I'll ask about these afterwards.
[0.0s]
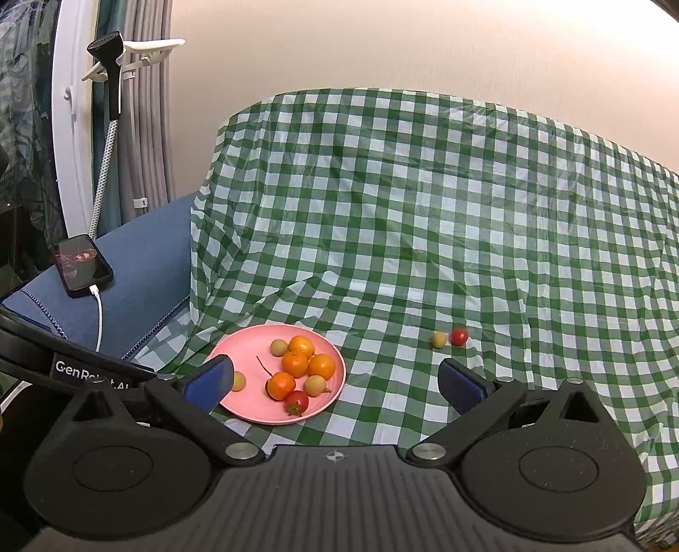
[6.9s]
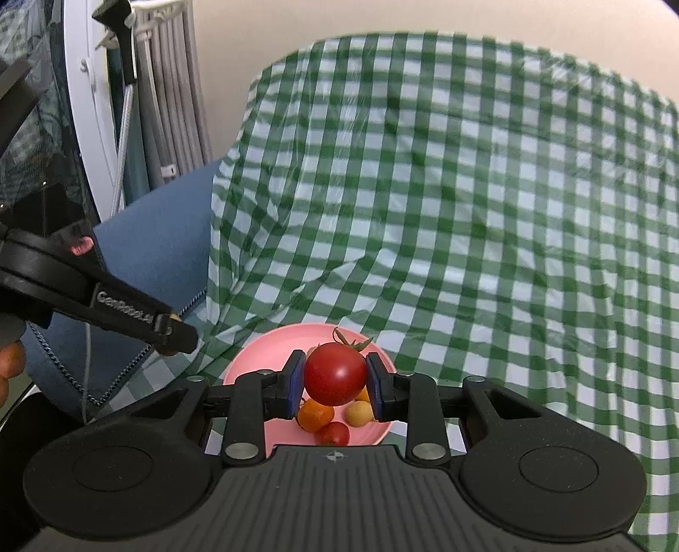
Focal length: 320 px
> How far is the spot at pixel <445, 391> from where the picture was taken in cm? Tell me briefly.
9.6 cm.
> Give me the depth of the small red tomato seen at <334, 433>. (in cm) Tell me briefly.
Around 28.9 cm.
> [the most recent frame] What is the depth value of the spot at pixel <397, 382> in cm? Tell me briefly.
Around 10.5 cm.
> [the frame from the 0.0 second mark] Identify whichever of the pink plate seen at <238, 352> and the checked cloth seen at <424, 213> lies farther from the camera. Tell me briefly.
Farther: the checked cloth
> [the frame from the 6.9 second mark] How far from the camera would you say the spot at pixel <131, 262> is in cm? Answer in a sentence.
It's roughly 33.8 cm from the lens.
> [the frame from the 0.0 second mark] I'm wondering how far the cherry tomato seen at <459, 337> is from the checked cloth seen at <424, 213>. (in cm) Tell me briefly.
Approximately 30.3 cm.
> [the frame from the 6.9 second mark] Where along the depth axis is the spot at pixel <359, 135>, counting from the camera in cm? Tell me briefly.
Roughly 57.2 cm.
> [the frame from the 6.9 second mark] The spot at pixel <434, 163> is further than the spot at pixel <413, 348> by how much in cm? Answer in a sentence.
The gap is 12.1 cm.
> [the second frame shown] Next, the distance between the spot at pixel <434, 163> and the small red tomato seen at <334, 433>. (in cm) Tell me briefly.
Just about 47.4 cm.
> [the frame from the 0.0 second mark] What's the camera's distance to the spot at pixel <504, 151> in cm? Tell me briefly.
Looks like 65.0 cm.
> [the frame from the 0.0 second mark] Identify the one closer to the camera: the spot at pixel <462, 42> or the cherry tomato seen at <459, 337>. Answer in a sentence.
The cherry tomato seen at <459, 337> is in front.
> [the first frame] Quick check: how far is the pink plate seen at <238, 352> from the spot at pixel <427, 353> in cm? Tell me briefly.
Estimated: 30.6 cm.
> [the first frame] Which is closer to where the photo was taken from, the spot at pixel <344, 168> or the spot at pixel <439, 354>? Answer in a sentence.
The spot at pixel <439, 354> is closer.
